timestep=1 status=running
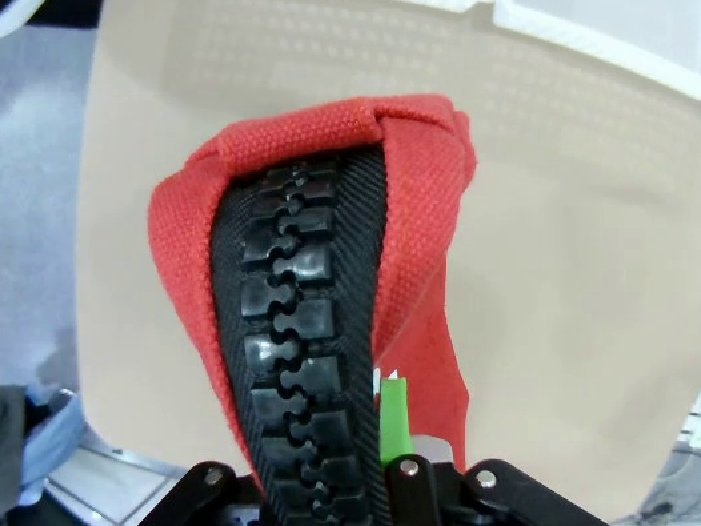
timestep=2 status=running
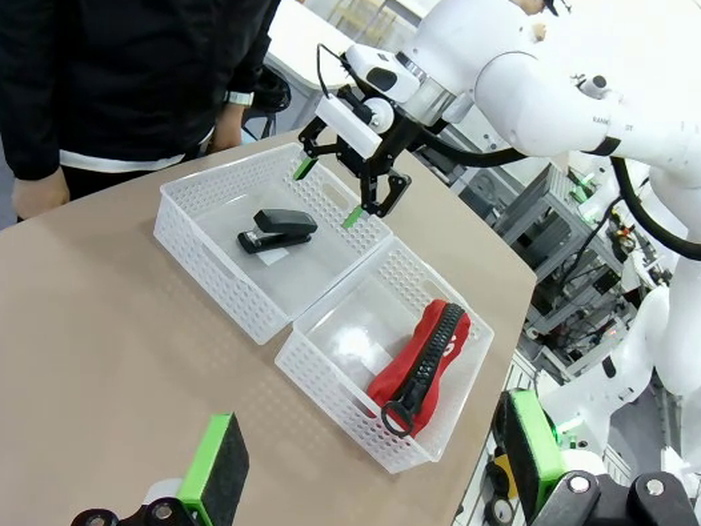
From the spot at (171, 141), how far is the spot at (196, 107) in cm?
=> About 6.7 centimetres
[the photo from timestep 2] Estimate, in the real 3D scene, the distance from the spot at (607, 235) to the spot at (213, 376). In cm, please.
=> About 225.0 centimetres
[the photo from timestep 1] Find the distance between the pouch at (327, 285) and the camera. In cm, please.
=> About 6.6 centimetres
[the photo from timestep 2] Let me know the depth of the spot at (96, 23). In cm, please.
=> About 47.4 centimetres
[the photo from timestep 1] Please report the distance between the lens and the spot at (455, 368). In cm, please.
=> About 17.2 centimetres
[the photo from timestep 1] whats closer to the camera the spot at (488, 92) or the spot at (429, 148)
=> The spot at (429, 148)
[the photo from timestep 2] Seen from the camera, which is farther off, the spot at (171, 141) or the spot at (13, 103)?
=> The spot at (171, 141)
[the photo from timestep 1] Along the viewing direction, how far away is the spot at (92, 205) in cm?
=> About 36.4 centimetres
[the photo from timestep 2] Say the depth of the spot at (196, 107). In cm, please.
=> About 69.3 centimetres
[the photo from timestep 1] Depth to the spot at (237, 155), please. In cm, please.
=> About 8.1 centimetres
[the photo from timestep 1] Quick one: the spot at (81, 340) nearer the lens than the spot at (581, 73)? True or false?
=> False
